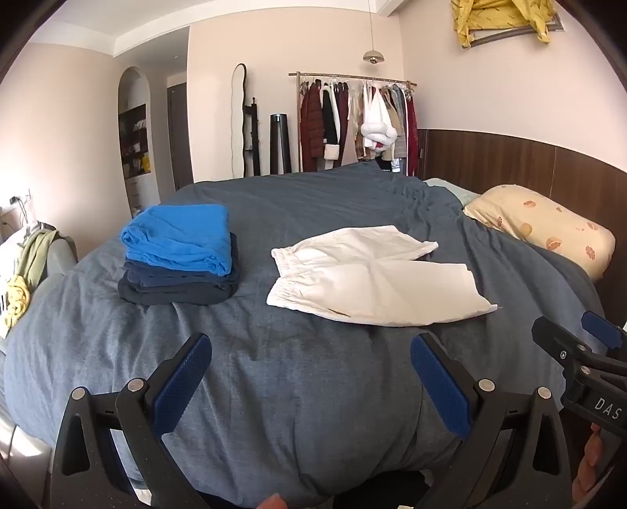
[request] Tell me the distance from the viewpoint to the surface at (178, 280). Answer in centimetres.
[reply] 39.6cm
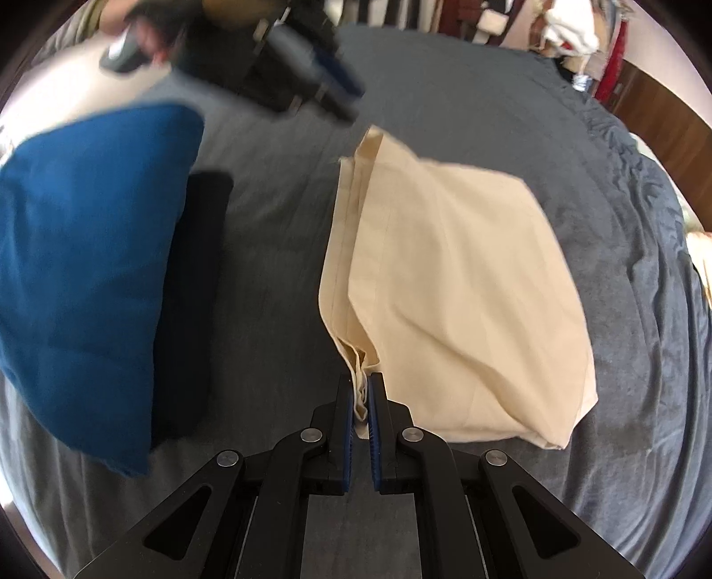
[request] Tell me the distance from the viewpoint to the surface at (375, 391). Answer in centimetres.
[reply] 9.8cm
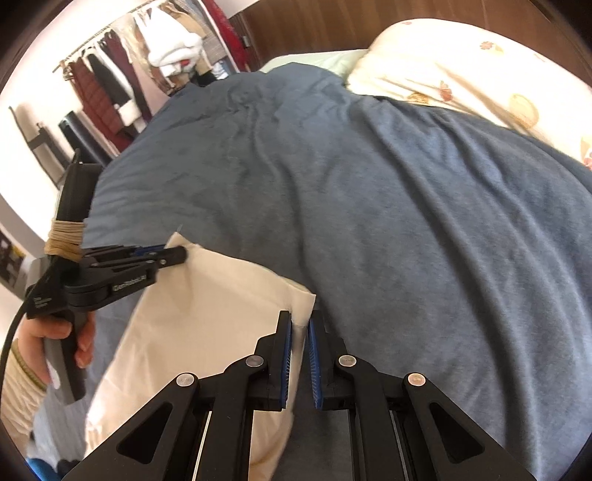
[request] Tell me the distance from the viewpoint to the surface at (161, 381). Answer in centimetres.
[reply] 17.0cm
